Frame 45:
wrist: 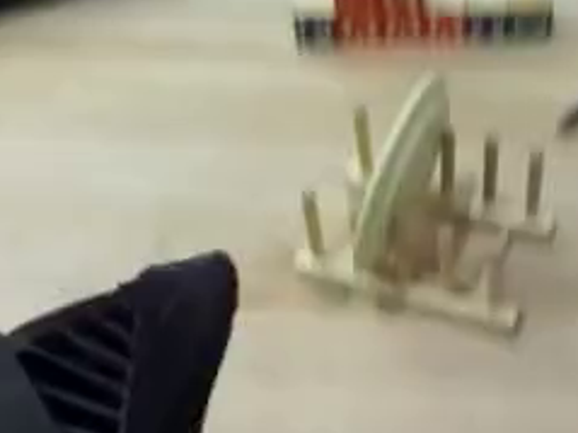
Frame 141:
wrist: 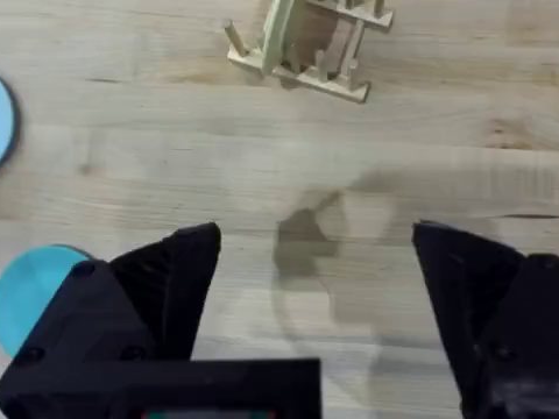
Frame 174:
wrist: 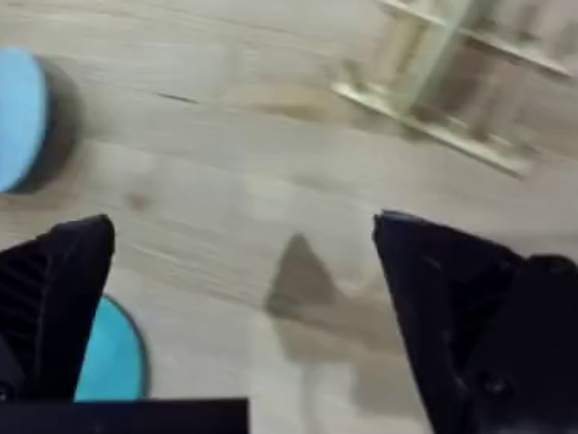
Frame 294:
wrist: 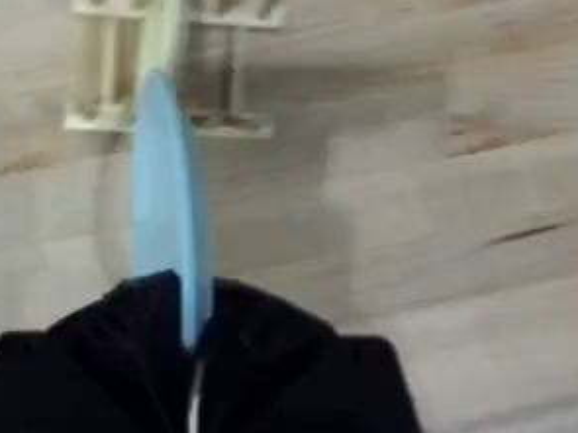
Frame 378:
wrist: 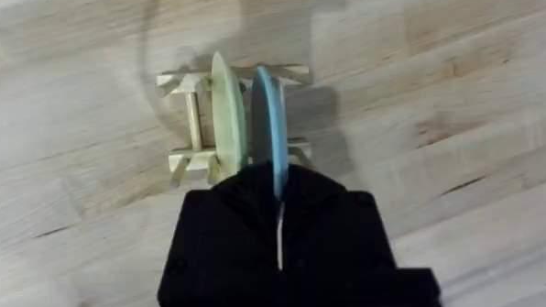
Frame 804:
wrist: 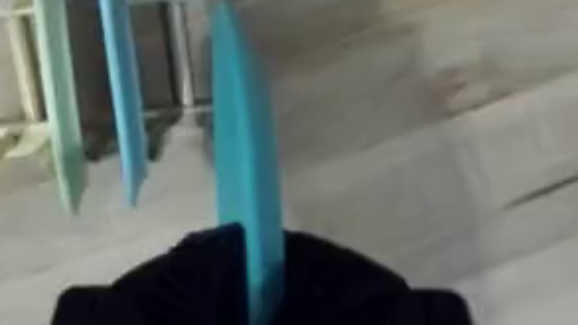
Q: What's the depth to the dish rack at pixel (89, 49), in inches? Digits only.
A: 14.2
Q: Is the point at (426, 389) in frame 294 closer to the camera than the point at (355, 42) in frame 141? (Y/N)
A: N.
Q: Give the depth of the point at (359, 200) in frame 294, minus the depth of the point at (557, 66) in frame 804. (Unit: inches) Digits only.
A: 3.0
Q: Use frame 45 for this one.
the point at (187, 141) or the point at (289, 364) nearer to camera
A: point at (289, 364)
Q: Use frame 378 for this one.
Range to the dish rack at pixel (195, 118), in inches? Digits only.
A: 11.5
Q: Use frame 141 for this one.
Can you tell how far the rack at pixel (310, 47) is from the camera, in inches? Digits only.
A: 15.0
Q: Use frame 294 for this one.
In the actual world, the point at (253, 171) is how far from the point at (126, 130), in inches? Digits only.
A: 3.3
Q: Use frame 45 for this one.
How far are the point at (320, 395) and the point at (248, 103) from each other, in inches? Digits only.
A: 9.0
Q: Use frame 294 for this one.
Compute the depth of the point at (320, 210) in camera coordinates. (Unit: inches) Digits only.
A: 18.2
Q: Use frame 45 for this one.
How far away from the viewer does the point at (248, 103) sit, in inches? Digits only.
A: 23.8
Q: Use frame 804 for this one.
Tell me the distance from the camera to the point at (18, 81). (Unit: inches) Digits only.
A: 14.2
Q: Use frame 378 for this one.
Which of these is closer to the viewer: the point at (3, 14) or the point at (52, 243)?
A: point at (3, 14)
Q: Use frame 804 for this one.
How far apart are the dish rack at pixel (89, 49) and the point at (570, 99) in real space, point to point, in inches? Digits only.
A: 10.0
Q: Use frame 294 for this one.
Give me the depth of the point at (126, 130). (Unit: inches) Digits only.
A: 16.8
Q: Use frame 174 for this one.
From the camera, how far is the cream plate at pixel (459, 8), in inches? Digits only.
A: 11.4
